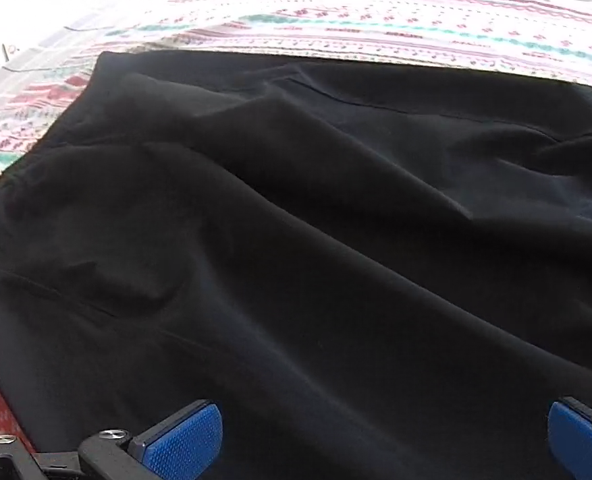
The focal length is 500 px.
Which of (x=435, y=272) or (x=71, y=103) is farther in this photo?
(x=71, y=103)

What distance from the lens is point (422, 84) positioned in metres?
0.369

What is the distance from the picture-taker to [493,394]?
0.608 feet

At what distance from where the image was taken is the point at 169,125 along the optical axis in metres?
0.349

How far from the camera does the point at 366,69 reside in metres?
0.397

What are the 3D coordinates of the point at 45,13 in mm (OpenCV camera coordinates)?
(-806, -706, 1320)

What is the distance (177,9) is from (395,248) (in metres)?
0.628

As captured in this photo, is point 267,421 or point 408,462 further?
point 267,421

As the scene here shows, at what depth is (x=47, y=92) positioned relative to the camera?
566mm

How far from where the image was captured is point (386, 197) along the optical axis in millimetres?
266

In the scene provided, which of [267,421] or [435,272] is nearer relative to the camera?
[267,421]

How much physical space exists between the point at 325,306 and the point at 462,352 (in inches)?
2.67

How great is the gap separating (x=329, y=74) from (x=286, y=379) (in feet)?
0.918

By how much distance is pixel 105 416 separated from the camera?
0.634 ft

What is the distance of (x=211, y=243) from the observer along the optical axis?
0.913 ft

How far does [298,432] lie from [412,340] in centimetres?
6.4

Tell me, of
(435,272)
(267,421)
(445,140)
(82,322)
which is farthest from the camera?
(445,140)

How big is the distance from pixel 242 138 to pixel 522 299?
19.2cm

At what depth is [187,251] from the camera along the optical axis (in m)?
0.277

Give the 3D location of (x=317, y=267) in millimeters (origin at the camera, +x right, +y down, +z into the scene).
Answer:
(10, 13, 246)

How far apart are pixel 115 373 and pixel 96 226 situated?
117 millimetres

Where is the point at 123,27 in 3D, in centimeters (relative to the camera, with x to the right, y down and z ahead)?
(-27.8, -32.8, 70.3)

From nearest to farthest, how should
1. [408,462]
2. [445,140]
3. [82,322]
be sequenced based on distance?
[408,462]
[82,322]
[445,140]
